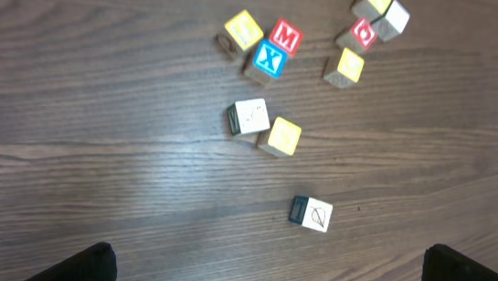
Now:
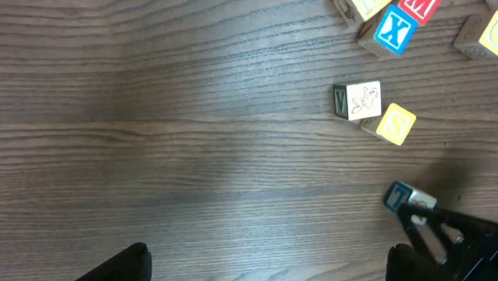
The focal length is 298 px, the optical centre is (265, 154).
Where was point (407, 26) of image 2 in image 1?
[279, 55]
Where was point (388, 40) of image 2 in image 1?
[266, 66]
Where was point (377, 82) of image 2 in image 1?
[262, 100]
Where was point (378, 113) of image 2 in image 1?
[267, 127]
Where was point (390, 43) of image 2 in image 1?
[268, 68]
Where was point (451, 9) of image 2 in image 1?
[315, 51]
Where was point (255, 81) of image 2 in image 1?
[152, 106]
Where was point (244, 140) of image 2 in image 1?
[143, 162]
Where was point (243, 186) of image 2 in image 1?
[144, 210]
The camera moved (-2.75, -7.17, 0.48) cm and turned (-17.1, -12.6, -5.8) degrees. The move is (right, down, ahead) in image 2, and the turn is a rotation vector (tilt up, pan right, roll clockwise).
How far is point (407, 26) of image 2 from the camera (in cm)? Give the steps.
Match in image 1: (279, 55)
Lens distortion: small
With the camera's turn undone = (279, 55) rotated by (17.1, 12.6, 5.8) degrees = (373, -60)
Parallax in y = -60 − 26 = -86 px
Pixels from centre = -60 − 154 = -214 px
Depth = (focal length × move down − pixels from centre × move ahead) / parallax = (298 × (-7.17) − (-214) × 0.48) / (-86) = (-2136.66 − (-102.72)) / (-86) = -2033.94 / (-86) = 23.7 cm
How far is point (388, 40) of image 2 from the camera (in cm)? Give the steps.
Match in image 1: (266, 66)
Lens distortion: small
With the camera's turn undone = (266, 66) rotated by (17.1, 12.6, 5.8) degrees = (354, -44)
Parallax in y = -44 − 40 = -84 px
Pixels from centre = -44 − 154 = -198 px
Depth = (focal length × move down − pixels from centre × move ahead) / parallax = (298 × (-7.17) − (-198) × 0.48) / (-84) = (-2136.66 − (-95.04)) / (-84) = -2041.62 / (-84) = 24.3 cm
